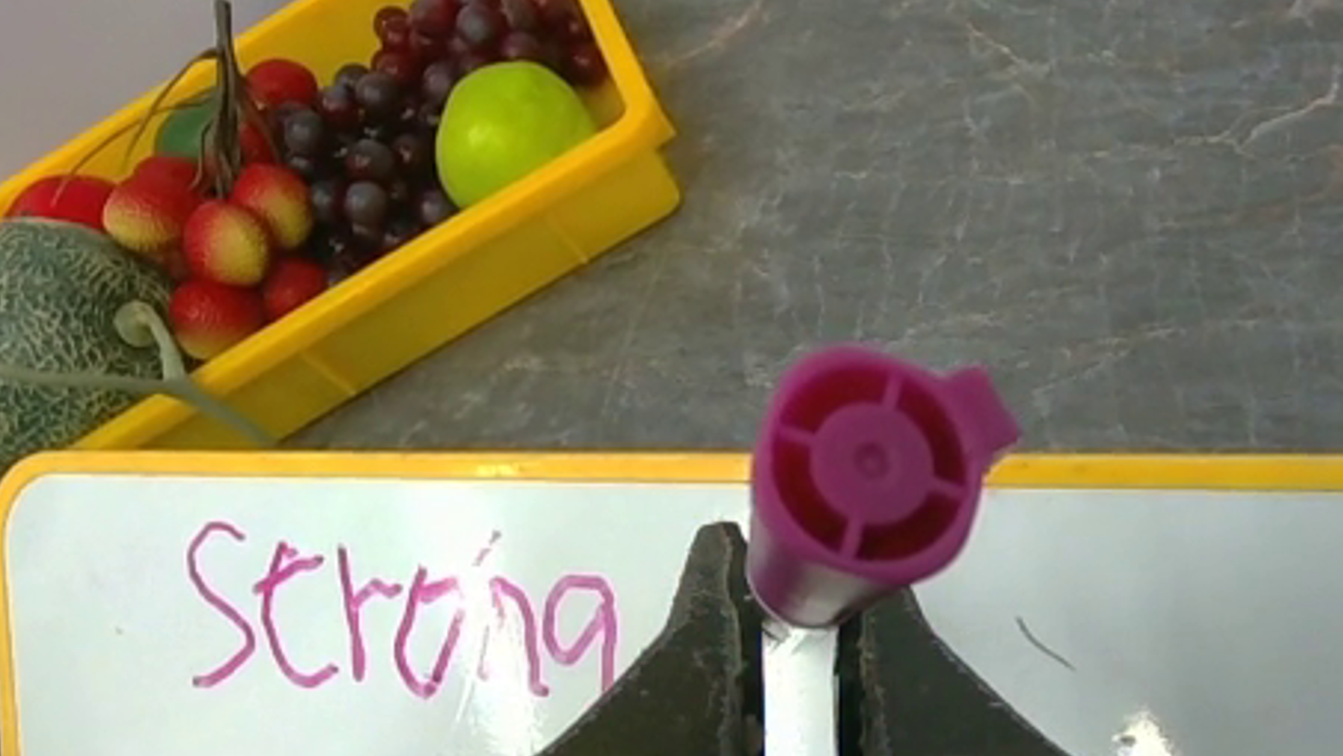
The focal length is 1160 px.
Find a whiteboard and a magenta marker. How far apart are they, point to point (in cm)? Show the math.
Whiteboard: at (1273, 630), depth ~ 18.9 cm
Magenta marker: at (864, 484), depth ~ 7.5 cm
Difference in the image plane ~ 7.7 cm
Depth difference = 18.9 - 7.5 = 11.4 cm
Distance = sqrt(difference in the image plane**2 + depth difference**2) = sqrt(7.7**2 + 11.4**2) = 13.8 cm
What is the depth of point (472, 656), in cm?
24.5
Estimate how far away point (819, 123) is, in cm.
52.4
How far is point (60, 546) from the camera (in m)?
0.288
